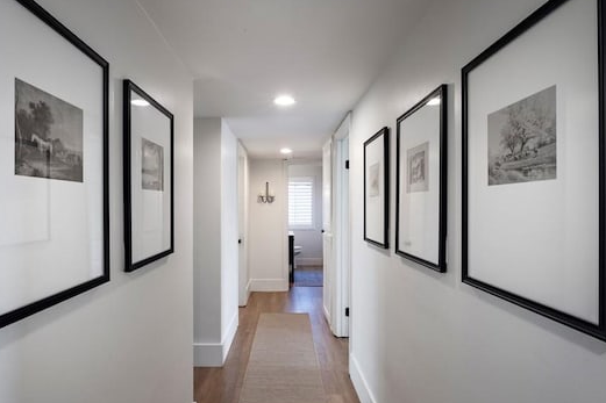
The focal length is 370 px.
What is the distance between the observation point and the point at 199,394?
287cm

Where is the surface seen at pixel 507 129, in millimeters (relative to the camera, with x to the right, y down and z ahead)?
(527, -187, 1001)

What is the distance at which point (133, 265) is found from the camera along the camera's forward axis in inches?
52.2

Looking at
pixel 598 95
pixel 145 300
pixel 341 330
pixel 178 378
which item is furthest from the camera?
pixel 341 330

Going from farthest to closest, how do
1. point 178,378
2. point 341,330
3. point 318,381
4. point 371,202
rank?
point 341,330 > point 318,381 > point 371,202 > point 178,378

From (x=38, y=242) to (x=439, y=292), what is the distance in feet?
4.38

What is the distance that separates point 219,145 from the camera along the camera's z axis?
342 cm

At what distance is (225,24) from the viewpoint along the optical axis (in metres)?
1.62

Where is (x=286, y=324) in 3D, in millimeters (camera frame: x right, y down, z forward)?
(-212, 1516, 4547)

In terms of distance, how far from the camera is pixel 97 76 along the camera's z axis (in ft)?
3.53

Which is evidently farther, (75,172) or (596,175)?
(75,172)

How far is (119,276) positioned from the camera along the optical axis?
4.16 feet

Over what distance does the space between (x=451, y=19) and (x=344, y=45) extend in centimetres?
62

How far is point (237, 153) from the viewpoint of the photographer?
4.64 metres

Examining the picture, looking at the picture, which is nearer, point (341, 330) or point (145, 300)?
point (145, 300)

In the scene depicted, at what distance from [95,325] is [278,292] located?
5.25m

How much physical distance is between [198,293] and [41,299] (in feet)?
8.97

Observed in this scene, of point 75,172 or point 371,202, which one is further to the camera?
point 371,202

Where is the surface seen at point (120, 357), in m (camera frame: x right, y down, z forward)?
(-0.66, 0.56, 1.28)

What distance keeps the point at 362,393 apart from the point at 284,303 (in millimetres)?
2880

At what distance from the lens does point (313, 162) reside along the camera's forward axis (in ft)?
23.5

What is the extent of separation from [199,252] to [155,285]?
1827 millimetres

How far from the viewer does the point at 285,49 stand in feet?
6.22
